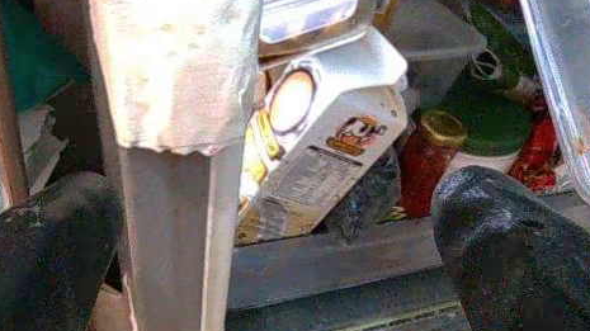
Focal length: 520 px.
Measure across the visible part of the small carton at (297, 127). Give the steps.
True size ≈ 8.8 cm
Edges: (265, 98), (356, 182)
Size in pixels = √((356 − 265)² + (182 − 98)²) = 124 px
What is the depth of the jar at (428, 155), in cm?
41.6
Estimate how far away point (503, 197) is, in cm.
8.7
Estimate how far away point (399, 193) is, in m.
0.404
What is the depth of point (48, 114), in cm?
49.0
